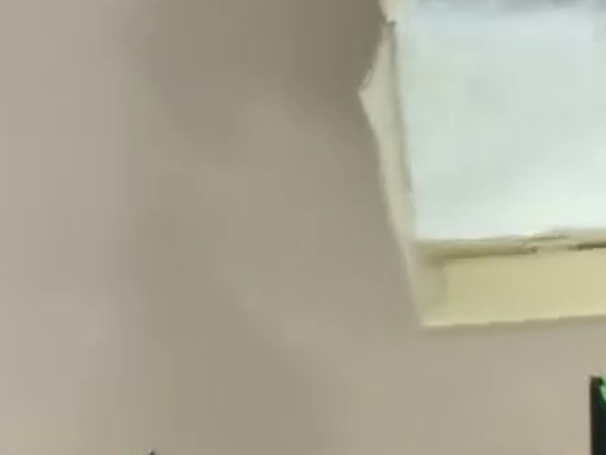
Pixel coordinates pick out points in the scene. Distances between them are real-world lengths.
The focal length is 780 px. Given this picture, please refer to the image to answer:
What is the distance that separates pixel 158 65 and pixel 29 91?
8.9 centimetres

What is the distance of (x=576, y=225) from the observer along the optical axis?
0.421 metres

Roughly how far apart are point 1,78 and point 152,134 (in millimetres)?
105

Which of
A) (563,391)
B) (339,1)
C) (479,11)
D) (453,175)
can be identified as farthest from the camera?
(563,391)

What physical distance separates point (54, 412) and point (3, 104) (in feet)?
0.847

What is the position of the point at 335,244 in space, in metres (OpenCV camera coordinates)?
(0.020, 0.011, 0.488)

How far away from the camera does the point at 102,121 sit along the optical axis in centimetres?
46.8

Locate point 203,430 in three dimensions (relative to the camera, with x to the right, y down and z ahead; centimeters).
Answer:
(-7.6, 15.4, 58.1)

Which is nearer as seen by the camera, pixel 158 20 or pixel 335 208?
pixel 158 20

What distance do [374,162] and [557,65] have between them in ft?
0.553

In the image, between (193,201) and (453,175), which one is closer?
(453,175)

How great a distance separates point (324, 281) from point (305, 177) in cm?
7.3

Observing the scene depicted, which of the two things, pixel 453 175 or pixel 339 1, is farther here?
pixel 339 1

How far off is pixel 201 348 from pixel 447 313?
179 millimetres

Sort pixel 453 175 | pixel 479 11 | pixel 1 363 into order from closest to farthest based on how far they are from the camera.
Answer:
pixel 479 11
pixel 453 175
pixel 1 363

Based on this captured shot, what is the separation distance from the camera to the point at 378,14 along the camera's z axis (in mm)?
414

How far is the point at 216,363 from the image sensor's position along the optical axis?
547 millimetres

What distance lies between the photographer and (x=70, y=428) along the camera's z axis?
1.974 feet

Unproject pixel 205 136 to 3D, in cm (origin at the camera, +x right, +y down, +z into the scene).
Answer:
(-5.8, -5.4, 46.4)

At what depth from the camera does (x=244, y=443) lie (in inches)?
22.92

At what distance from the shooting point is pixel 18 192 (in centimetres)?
50.1

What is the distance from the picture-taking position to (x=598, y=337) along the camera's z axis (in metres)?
0.496

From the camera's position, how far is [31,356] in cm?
57.0
